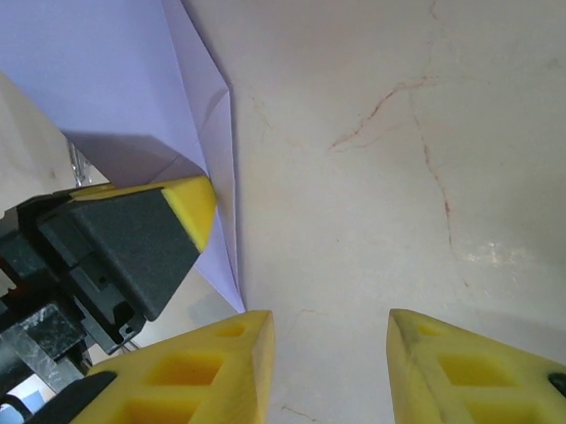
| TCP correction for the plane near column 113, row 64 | 0.105 m left, then 0.039 m up |
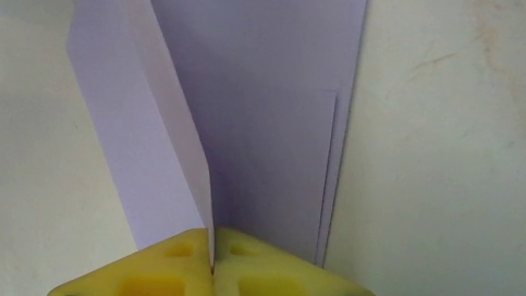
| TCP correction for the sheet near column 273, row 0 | 0.013 m right, then 0.049 m up |
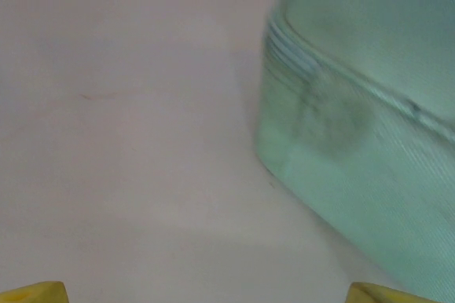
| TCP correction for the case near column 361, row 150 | 0.066 m right, then 0.028 m up |
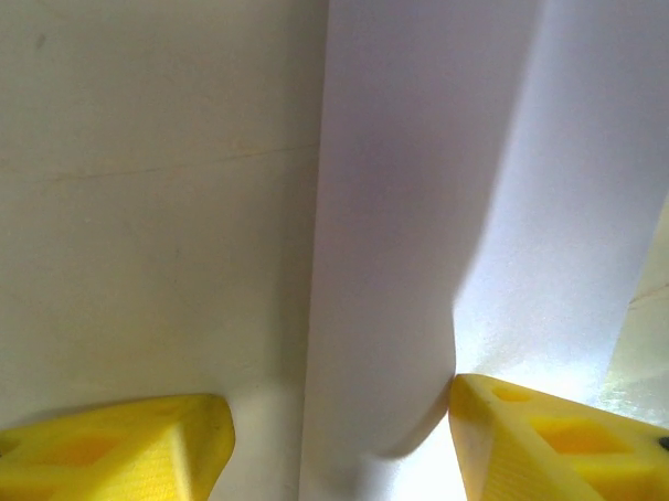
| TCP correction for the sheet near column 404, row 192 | 0.014 m right, then 0.045 m up |
